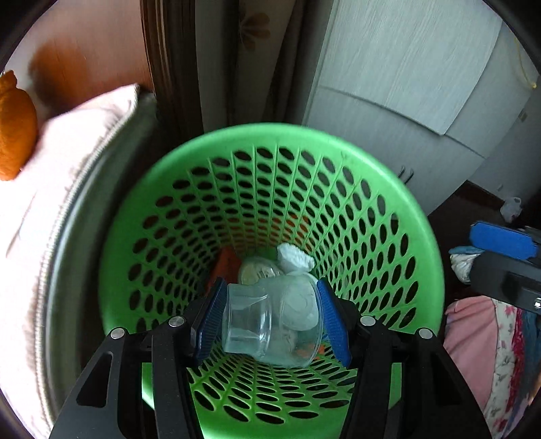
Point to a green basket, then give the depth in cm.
(399,216), 17.1 centimeters
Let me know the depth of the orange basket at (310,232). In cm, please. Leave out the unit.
not in this picture
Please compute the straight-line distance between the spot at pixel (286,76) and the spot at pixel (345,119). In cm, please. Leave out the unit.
22.0
